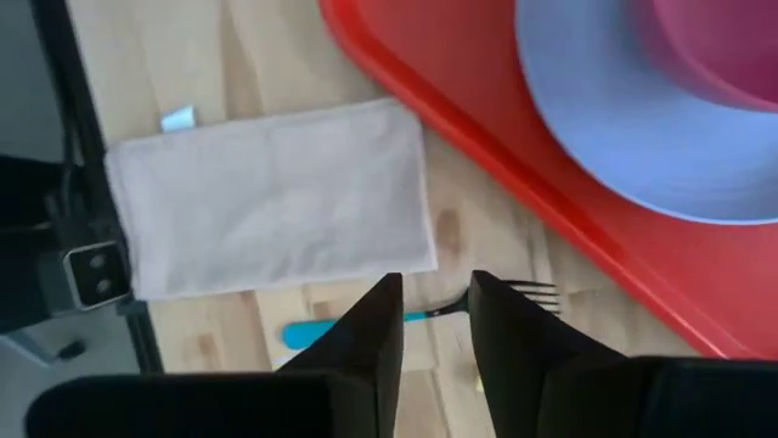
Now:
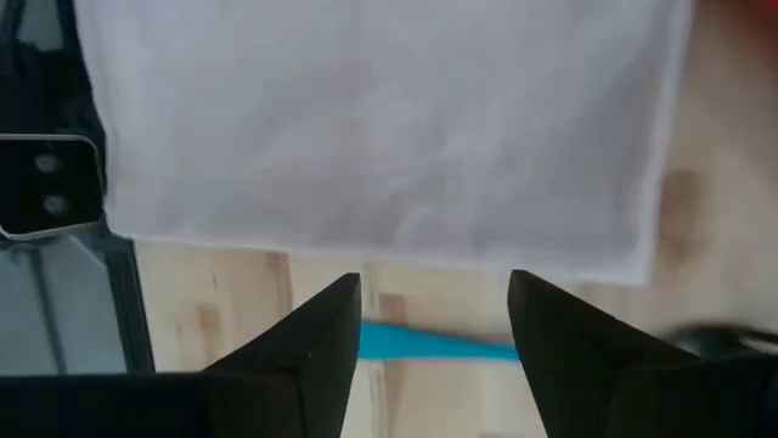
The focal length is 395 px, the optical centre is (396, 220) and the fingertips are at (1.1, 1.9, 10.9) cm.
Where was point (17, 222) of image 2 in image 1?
[85, 298]
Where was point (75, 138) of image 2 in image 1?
[112, 242]
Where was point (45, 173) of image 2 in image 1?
[96, 268]
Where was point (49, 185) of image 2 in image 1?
[99, 275]
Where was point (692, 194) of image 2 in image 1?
[455, 220]
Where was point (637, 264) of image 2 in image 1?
[431, 259]
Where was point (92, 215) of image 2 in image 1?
[124, 290]
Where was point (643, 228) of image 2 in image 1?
[429, 241]
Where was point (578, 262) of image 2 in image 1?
[404, 263]
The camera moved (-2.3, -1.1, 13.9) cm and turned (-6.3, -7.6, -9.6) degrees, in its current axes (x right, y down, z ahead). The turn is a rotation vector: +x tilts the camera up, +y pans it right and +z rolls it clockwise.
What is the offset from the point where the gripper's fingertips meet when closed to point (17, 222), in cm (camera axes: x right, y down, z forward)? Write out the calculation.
Same point in image 1: (85, 298)
Lens distortion: small
Corrected for the turn = (85, 298) rotated by (6.3, 7.6, 9.6) degrees = (160, 205)
Parallax in x = 160 - 17 = 143 px
Pixels from centre = 160 - 396 = -236 px
Depth = (focal length * move right - pixels from centre * move ahead) / parallax = (395 * (-2.3) - (-236) * 13.9) / 143 = (-908.5 - (-3280.4)) / 143 = 2371.9 / 143 = 16.6 cm
Right of the camera ~ -16.2 cm
Down from the camera ~ 0.1 cm
Offset = (right, down, depth) - fingertips = (-16.2, 0.1, 16.6) - (1.1, 1.9, 10.9) = (-17.3, -1.8, 5.7) cm
Between the fingers? no
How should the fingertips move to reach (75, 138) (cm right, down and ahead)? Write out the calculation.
Same point in image 1: (112, 242)
Lens distortion: small
Corrected for the turn = (112, 242) rotated by (6.3, 7.6, 9.6) degrees = (187, 159)
Parallax in x = 187 - 75 = 112 px
Pixels from centre = 187 - 396 = -209 px
Depth = (focal length * move right - pixels from centre * move ahead) / parallax = (395 * (-2.3) - (-209) * 13.9) / 112 = (-908.5 - (-2905.1)) / 112 = 1996.6 / 112 = 17.8 cm
Right of the camera ~ -14.7 cm
Down from the camera ~ -3.8 cm
Offset = (right, down, depth) - fingertips = (-14.7, -3.8, 17.8) - (1.1, 1.9, 10.9) = (-15.8, -5.7, 6.9) cm
Between the fingers? no
